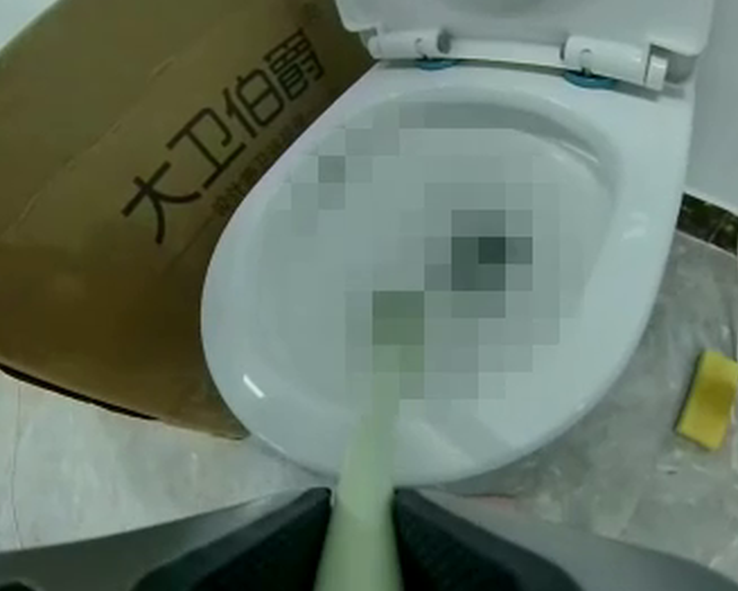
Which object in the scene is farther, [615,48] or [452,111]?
[452,111]

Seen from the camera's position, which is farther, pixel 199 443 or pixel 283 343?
pixel 199 443

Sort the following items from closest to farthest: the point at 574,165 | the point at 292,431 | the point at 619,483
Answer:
the point at 292,431 → the point at 574,165 → the point at 619,483

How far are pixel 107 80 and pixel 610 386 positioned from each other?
1.602 feet

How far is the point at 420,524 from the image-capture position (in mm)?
81

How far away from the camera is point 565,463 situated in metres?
0.430

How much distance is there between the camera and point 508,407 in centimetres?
16.2

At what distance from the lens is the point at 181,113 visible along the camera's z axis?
344 millimetres

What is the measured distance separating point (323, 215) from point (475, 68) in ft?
0.756

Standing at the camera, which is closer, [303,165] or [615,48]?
[615,48]

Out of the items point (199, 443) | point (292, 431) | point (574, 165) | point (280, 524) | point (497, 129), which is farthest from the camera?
point (199, 443)

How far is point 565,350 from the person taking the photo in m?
0.166

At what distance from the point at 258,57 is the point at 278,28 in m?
0.052

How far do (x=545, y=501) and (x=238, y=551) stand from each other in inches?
20.46

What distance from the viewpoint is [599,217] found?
0.270 m

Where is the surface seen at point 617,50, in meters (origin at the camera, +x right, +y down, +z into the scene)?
(0.201, -0.204, 0.212)

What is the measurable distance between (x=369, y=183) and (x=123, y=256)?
30.4cm

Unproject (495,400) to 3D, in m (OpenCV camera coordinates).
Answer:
(0.066, 0.055, 0.167)

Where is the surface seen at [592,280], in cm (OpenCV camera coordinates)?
(13.1, -1.0, 18.0)

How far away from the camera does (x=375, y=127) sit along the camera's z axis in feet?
1.223

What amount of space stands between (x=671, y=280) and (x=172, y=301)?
82.1cm

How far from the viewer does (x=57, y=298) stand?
0.301 metres

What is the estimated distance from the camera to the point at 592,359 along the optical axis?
158 millimetres
